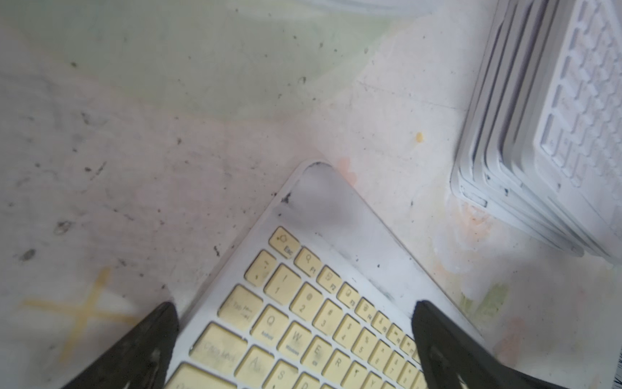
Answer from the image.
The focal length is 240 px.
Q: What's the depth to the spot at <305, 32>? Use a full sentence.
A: The camera is separated from the spot at <305, 32> by 10.4 centimetres.
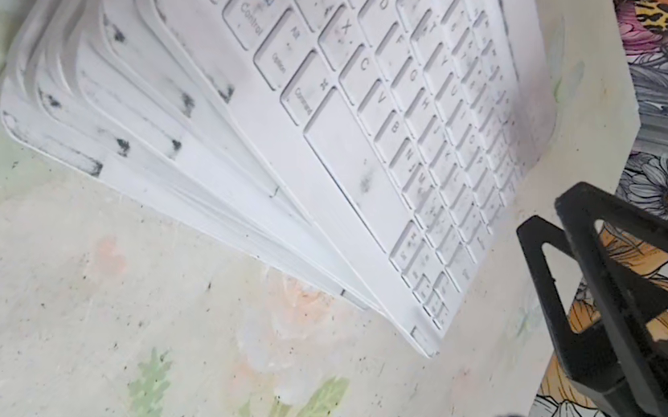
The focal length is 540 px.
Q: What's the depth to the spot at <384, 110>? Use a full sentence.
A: The camera is separated from the spot at <384, 110> by 19.9 centimetres.
